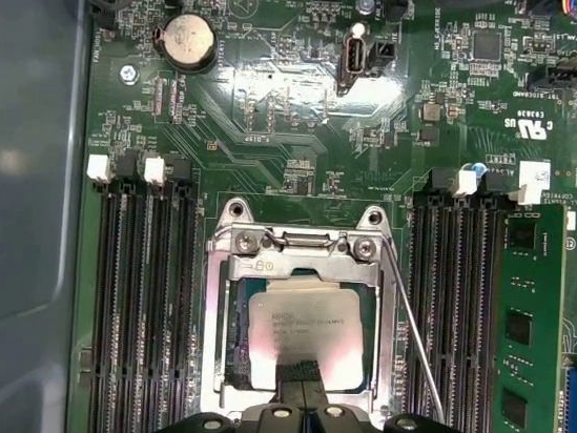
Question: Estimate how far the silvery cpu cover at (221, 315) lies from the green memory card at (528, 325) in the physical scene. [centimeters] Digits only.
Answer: 11.2

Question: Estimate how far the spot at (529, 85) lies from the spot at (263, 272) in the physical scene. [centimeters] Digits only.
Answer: 13.4

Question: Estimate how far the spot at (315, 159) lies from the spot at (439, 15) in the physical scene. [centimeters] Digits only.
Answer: 8.0

